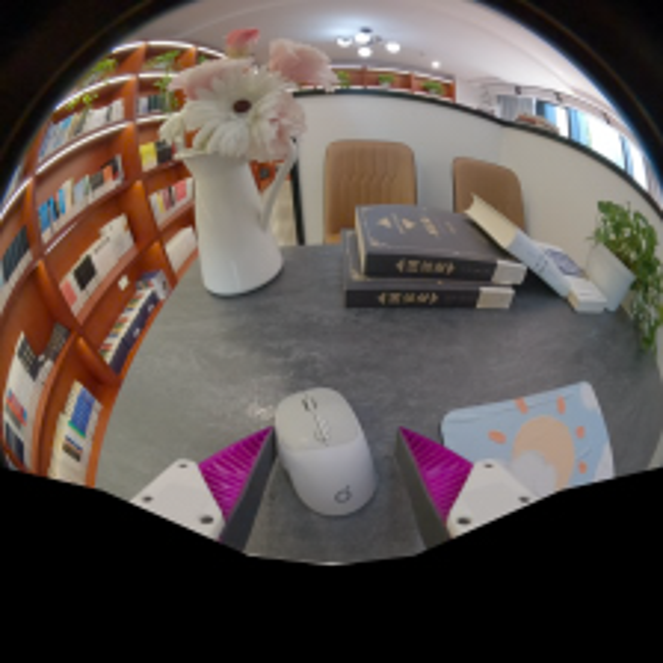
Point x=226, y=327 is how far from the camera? Approximately 30.1 centimeters.
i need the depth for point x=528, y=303 Approximately 31.7 centimeters.
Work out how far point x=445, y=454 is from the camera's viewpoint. Approximately 11.3 centimeters.
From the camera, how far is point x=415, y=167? Approximately 105.4 centimeters.
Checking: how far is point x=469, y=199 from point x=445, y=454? Approximately 100.4 centimeters.
